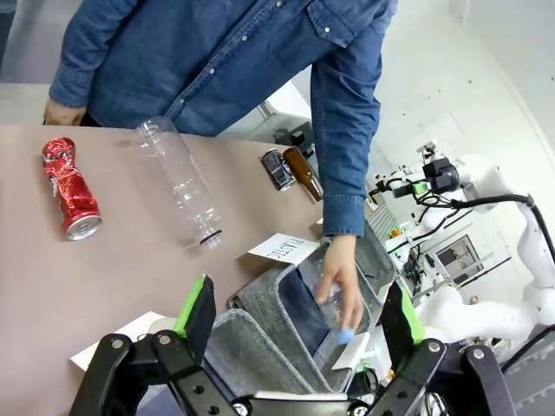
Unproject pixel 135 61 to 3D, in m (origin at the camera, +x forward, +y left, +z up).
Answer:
(0.460, 0.244, 0.259)

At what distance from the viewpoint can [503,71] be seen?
2457 millimetres

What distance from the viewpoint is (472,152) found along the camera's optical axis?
9.182ft

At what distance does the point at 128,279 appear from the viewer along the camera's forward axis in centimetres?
38.0

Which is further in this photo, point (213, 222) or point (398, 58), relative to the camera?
point (398, 58)

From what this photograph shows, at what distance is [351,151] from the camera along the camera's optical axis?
1.988ft

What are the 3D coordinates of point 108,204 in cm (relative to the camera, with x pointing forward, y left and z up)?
(41.4, 24.6, 1.3)

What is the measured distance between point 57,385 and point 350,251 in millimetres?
525

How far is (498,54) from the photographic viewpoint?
2.443m

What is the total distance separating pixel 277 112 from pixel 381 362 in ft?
3.638

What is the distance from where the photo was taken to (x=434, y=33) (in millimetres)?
2795

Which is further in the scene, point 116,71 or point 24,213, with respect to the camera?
point 116,71

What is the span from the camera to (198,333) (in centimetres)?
11.5

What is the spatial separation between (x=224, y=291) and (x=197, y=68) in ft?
1.287

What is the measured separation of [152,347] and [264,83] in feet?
1.934

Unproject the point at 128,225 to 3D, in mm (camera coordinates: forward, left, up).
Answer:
(424, 217, -19)

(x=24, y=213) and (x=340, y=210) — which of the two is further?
(x=340, y=210)

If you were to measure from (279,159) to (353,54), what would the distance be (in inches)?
14.68

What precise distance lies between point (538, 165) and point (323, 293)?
324.2cm

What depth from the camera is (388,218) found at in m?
2.536

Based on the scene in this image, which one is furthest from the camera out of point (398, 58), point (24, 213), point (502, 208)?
point (398, 58)

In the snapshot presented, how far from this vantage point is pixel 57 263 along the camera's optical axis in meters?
0.309

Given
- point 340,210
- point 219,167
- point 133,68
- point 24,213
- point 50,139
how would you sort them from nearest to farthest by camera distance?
1. point 24,213
2. point 50,139
3. point 133,68
4. point 340,210
5. point 219,167
